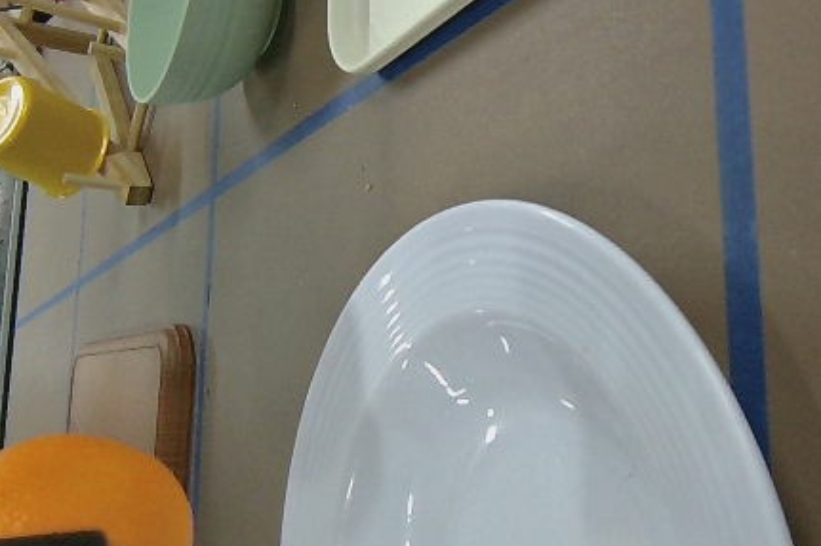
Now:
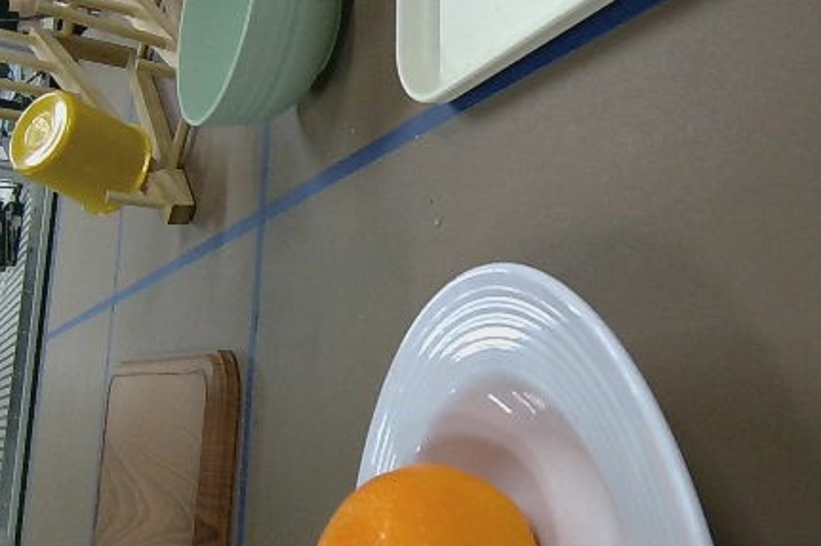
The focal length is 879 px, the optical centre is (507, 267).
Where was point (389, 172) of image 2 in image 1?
[326, 142]
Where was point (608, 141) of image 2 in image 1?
[513, 102]
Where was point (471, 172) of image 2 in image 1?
[397, 138]
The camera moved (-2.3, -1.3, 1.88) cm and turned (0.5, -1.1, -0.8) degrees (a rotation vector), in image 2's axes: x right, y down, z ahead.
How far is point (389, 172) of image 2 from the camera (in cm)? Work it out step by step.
Same point in image 1: (326, 142)
Lens distortion: small
Corrected for the turn = (326, 142) rotated by (-0.5, 1.1, 0.8) degrees = (345, 148)
Parallax in x = 345 - 389 = -44 px
Pixels from centre = 345 - 507 = -162 px
Depth = (focal length * move right - pixels from centre * move ahead) / parallax = (879 * (-2.3) - (-162) * 1.88) / (-44) = (-2021.7 - (-304.56)) / (-44) = -1717.14 / (-44) = 39.0 cm
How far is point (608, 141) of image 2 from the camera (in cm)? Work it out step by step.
Same point in image 1: (513, 102)
Lens distortion: small
Corrected for the turn = (513, 102) rotated by (-0.5, 1.1, 0.8) degrees = (532, 110)
Parallax in x = 532 - 608 = -76 px
Pixels from centre = 532 - 507 = 25 px
Depth = (focal length * move right - pixels from centre * move ahead) / parallax = (879 * (-2.3) - 25 * 1.88) / (-76) = (-2021.7 - 47) / (-76) = -2068.7 / (-76) = 27.2 cm
